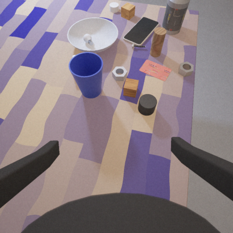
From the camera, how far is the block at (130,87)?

476 millimeters

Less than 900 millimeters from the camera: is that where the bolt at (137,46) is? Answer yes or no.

yes

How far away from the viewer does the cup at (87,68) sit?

485 millimeters

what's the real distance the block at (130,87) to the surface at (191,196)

777 millimeters

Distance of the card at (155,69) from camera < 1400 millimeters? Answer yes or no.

yes

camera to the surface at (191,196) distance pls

951 millimeters

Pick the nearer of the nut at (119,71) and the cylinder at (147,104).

the cylinder

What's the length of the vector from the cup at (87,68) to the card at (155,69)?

211 millimeters

